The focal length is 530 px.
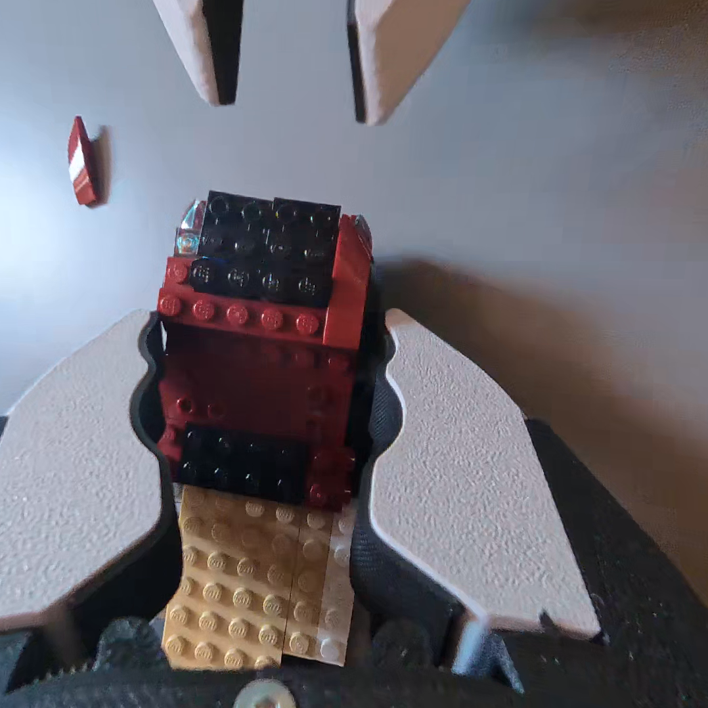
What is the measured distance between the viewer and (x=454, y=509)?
7.9cm

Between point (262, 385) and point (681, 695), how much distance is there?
8.8 centimetres

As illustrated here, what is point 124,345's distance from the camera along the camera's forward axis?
103 millimetres

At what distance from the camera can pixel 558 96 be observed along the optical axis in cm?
15.4

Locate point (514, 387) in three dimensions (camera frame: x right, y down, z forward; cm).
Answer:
(4.0, 0.9, 15.2)

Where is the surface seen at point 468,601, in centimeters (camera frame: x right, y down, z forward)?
(1.3, 3.0, 6.7)

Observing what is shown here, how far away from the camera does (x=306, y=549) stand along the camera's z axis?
4.93 inches

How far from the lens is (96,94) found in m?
0.186

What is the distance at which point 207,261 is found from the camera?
4.70 inches

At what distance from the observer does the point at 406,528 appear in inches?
2.94

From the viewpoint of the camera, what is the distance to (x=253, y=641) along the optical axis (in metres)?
0.124

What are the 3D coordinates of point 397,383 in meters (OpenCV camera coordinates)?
(0.007, 0.006, 0.103)

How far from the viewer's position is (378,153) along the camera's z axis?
16.3 cm
